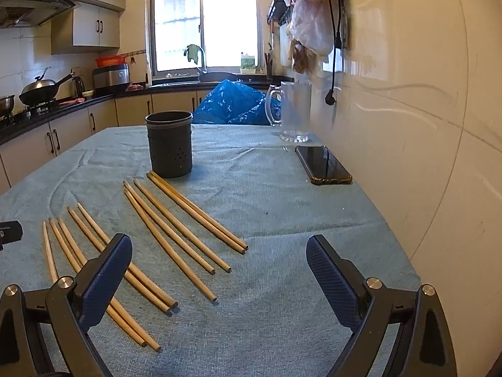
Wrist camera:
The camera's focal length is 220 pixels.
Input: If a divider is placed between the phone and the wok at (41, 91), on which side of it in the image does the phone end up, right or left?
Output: Right.
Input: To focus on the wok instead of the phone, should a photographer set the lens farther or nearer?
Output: Farther.
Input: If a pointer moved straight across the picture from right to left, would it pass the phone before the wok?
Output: Yes.
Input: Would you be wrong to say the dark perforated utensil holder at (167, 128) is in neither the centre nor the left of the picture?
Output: Yes.
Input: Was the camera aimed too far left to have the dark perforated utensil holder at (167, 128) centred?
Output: No.
